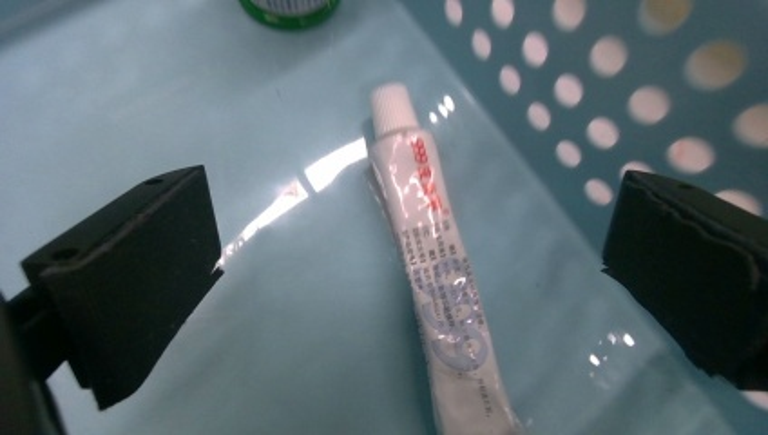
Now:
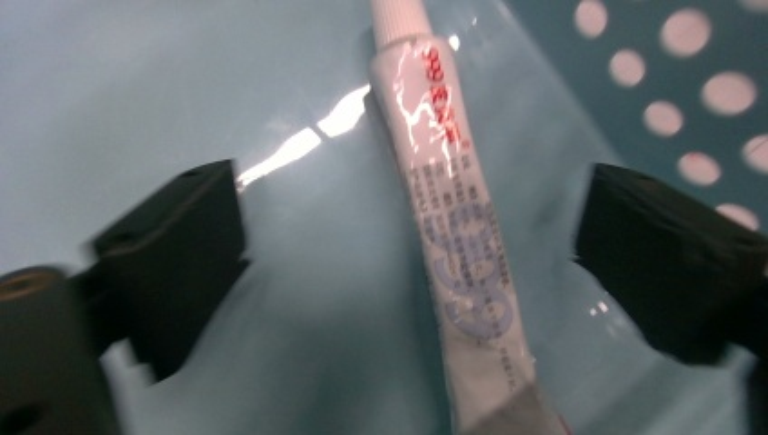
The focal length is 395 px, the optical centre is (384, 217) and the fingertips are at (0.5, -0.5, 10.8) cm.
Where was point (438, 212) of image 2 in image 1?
[425, 265]
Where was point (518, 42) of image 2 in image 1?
[487, 130]
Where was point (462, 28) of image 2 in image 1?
[443, 119]
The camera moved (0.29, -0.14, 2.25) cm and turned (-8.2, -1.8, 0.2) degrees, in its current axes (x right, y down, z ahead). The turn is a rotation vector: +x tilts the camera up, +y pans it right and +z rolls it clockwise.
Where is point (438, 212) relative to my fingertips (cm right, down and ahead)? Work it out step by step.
Match in image 1: (425, 265)
Lens distortion: small
With the camera's turn undone = (425, 265) rotated by (8.2, 1.8, -0.2) degrees = (437, 208)
Disparity in y = 208 - 212 = -4 px, too small to triangulate
Depth ≈ 9.0 cm
Right of the camera = (x - centre x) * depth / focal length = (438 - 384) * 9.0 / 395 = 1.2 cm
Down from the camera = (y - centre y) * depth / focal length = (212 - 217) * 9.0 / 395 = -0.1 cm
From the fingertips = (right, down, depth) - fingertips = (1.2, -0.1, 9.0) - (0.5, -0.5, 10.8) = (0.7, 0.4, -1.8) cm
Between the fingers? yes
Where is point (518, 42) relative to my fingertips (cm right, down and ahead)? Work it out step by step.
Match in image 1: (487, 130)
Lens distortion: small
With the camera's turn undone = (487, 130) rotated by (8.2, 1.8, -0.2) degrees = (505, 67)
Disparity in y = 67 - 42 = 25 px
Pixels from centre = 67 - 217 = -150 px
Depth = (focal length * move down - pixels from centre * move ahead) / disparity = (395 * (-0.14) - (-150) * 2.25) / 25 = (-55.3 - (-337.5)) / 25 = 282.2 / 25 = 11.3 cm
Right of the camera = (x - centre x) * depth / focal length = (518 - 384) * 11.3 / 395 = 3.8 cm
Down from the camera = (y - centre y) * depth / focal length = (42 - 217) * 11.3 / 395 = -5.0 cm
From the fingertips = (right, down, depth) - fingertips = (3.8, -5.0, 11.3) - (0.5, -0.5, 10.8) = (3.3, -4.5, 0.5) cm
Between the fingers? no
